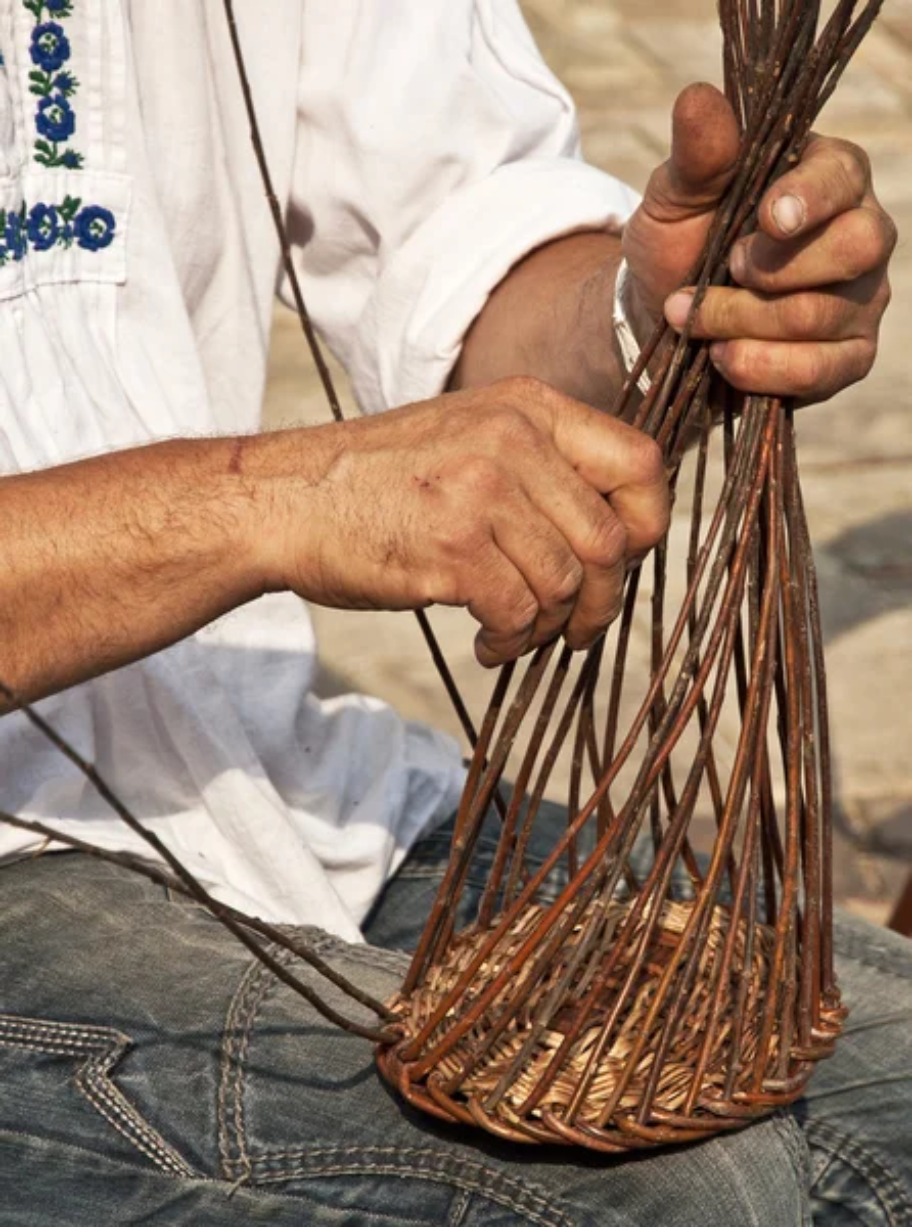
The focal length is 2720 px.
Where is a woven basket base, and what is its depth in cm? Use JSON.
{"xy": [616, 1070], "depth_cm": 91.8}
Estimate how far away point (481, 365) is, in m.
1.21
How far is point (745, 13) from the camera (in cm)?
93.8
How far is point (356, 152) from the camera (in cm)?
120.9
